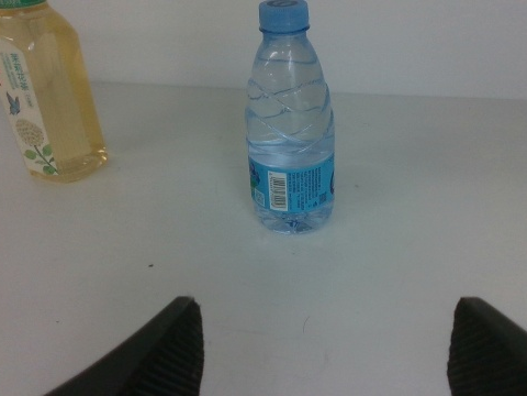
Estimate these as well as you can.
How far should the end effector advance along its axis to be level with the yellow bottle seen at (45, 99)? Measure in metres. About 0.315 metres.
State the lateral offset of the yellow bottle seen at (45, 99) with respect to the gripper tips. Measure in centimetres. Left by 22.0 centimetres.
